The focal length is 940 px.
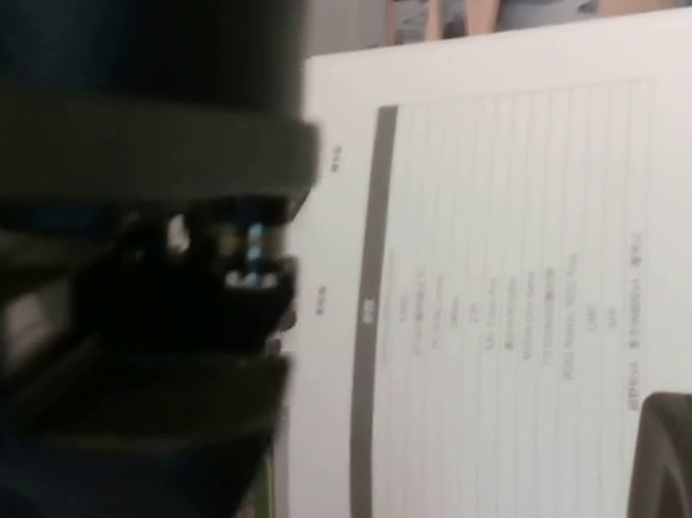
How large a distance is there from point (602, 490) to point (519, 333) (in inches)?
1.87

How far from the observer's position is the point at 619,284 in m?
0.261

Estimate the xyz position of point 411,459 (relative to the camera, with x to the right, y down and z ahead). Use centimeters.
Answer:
(2.0, 6.1, 28.9)

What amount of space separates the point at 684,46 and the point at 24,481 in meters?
0.239

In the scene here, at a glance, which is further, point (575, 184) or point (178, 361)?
point (575, 184)

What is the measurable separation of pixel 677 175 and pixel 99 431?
21.5 centimetres

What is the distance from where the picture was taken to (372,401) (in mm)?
300

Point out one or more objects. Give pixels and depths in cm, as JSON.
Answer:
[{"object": "table page", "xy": [530, 306], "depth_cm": 27.3}, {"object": "white page", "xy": [655, 231], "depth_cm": 25.9}]

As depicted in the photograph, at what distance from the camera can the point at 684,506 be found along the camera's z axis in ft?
0.288

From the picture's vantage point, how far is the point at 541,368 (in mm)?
267

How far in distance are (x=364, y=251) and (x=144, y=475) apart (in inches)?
9.06

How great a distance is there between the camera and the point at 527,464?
26.8cm

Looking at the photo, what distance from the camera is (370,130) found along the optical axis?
31.6 centimetres

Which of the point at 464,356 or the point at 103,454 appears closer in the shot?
the point at 103,454

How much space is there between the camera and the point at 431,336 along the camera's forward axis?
29.0 centimetres

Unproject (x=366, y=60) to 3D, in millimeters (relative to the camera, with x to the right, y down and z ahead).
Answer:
(7, -69, 322)

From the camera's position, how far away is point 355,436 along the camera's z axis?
303mm
